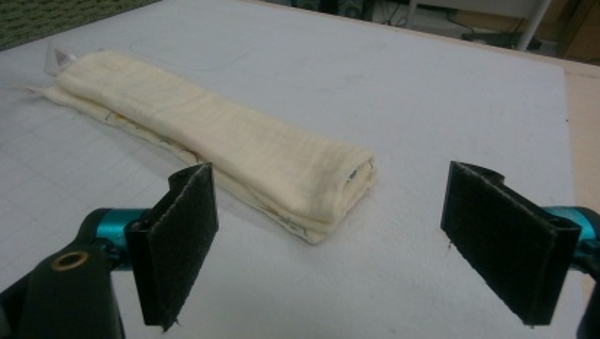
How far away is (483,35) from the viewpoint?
6.637 ft

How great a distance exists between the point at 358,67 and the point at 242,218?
23.1 cm

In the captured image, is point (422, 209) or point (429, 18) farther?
point (429, 18)

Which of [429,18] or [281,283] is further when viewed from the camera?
[429,18]

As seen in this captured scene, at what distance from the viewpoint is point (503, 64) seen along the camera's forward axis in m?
0.35

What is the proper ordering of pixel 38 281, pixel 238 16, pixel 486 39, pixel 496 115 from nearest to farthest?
pixel 38 281
pixel 496 115
pixel 238 16
pixel 486 39

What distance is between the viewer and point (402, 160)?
23.6 centimetres

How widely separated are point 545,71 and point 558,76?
0.01 m

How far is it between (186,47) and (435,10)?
2653mm

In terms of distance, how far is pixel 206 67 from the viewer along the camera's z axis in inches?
13.58

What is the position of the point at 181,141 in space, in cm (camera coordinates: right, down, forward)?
(-8.4, -2.0, 22.3)

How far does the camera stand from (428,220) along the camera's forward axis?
0.20 m

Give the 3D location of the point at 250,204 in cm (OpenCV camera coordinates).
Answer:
(-3.2, 2.3, 20.2)

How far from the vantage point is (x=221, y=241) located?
0.599ft

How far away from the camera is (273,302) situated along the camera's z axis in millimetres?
157

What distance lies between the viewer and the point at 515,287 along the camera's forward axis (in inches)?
2.91

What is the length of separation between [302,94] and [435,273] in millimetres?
198

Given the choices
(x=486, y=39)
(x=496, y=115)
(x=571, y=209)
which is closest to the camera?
(x=571, y=209)

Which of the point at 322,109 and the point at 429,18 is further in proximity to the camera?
the point at 429,18

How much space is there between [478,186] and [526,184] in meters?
0.17

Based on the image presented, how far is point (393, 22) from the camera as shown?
89.36 inches

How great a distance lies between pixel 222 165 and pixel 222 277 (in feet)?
0.24

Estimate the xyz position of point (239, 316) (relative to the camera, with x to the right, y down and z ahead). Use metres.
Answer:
(-0.029, 0.072, 0.152)
